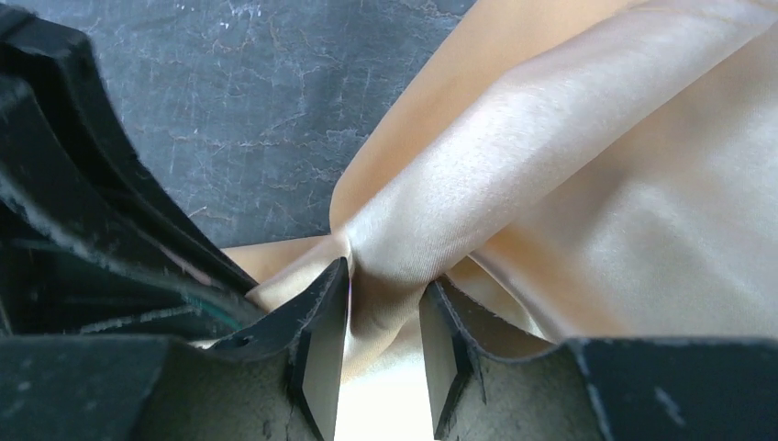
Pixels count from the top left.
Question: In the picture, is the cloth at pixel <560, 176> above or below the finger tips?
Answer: Above.

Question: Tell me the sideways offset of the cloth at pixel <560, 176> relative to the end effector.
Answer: Right 2.1 in.

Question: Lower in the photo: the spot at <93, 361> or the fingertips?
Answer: The spot at <93, 361>.

